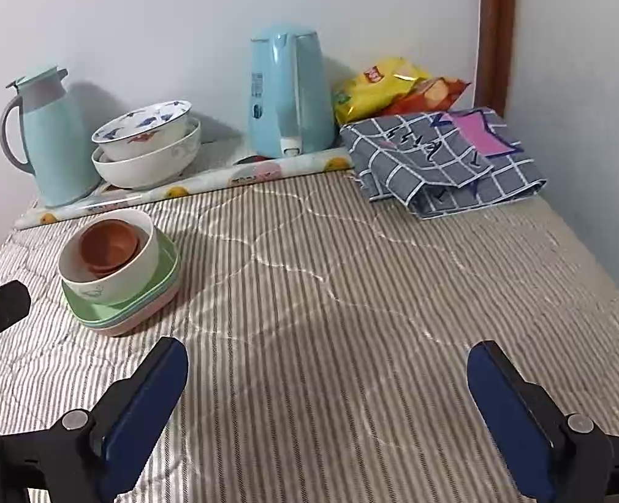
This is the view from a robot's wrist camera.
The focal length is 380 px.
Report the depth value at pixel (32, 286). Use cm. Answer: About 43.4 centimetres
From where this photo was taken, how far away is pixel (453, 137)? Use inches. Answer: About 20.3 inches
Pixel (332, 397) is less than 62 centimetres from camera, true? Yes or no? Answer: Yes
